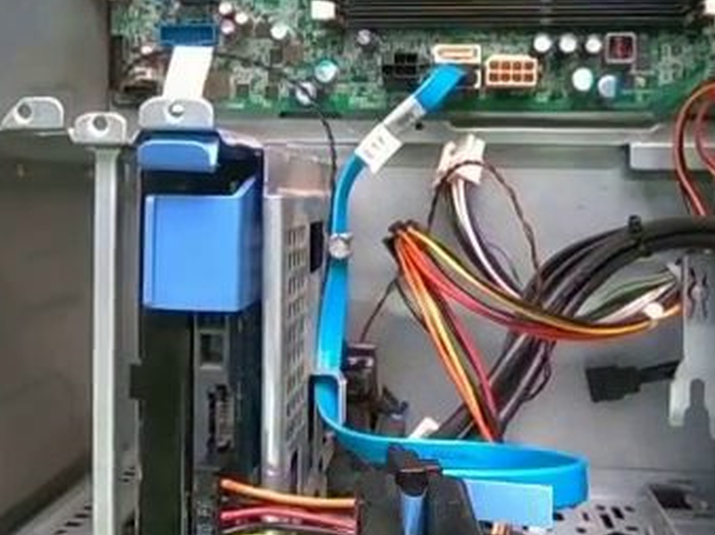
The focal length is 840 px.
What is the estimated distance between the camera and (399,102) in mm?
321

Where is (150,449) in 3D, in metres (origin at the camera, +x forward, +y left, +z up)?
(0.200, 0.049, -0.043)

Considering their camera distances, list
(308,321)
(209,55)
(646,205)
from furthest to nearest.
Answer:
1. (646,205)
2. (209,55)
3. (308,321)

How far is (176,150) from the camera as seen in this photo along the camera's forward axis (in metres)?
0.183

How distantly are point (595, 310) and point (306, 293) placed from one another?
0.114 meters

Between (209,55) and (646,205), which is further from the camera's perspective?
(646,205)

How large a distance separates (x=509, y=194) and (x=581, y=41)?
0.213 ft

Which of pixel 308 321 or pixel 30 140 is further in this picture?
pixel 308 321

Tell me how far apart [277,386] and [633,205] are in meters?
0.184

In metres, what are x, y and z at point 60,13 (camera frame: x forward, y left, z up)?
(0.297, 0.109, 0.093)

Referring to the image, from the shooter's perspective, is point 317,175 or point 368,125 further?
point 368,125

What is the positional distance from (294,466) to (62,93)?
0.168 metres

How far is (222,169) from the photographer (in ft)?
0.640

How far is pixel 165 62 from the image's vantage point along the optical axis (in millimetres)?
329

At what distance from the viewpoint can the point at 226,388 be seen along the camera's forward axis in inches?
7.84

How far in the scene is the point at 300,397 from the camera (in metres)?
0.231

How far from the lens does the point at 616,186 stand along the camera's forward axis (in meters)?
0.325

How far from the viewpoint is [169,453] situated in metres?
0.200

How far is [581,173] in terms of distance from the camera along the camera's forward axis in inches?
12.84

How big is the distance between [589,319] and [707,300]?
0.140 ft

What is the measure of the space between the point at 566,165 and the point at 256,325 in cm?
17.3

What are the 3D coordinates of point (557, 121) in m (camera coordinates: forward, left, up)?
(0.324, -0.079, 0.058)

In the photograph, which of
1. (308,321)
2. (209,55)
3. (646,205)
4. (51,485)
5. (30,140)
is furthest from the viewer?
(646,205)
